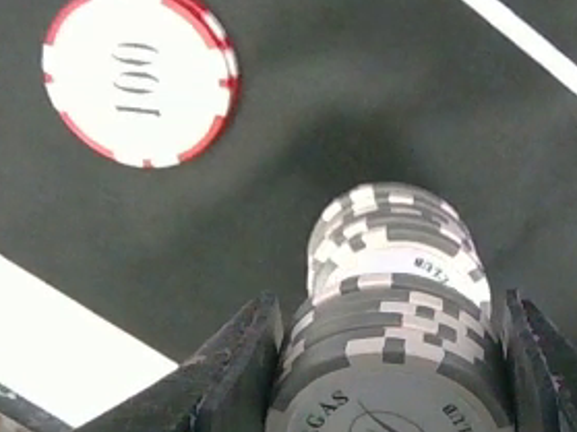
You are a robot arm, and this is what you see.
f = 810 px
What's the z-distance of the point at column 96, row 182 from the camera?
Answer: 20.3 centimeters
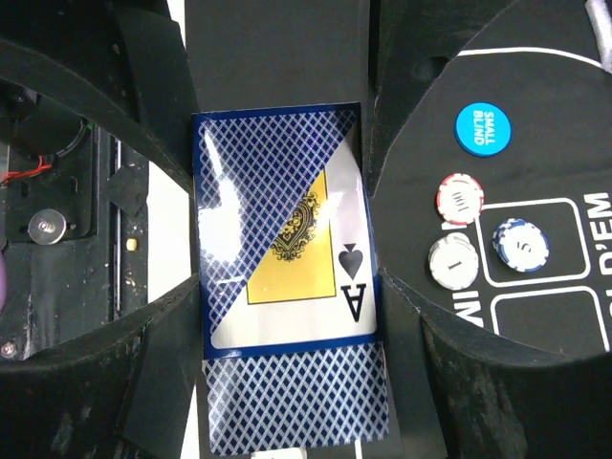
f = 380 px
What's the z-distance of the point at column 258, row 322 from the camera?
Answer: 13.2 centimeters
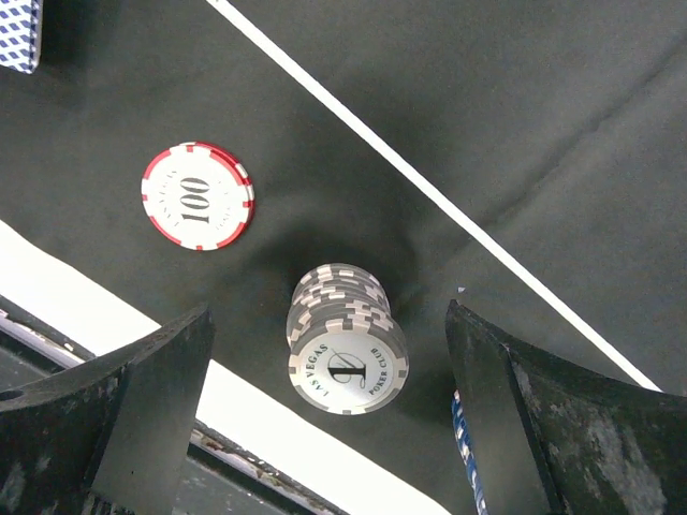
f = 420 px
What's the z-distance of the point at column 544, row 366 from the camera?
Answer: 9.1 centimeters
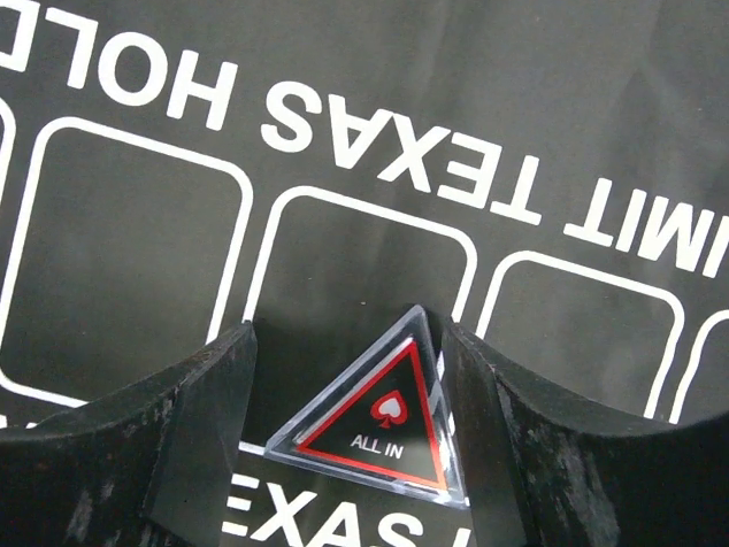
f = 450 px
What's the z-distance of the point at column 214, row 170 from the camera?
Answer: 14.9 centimeters
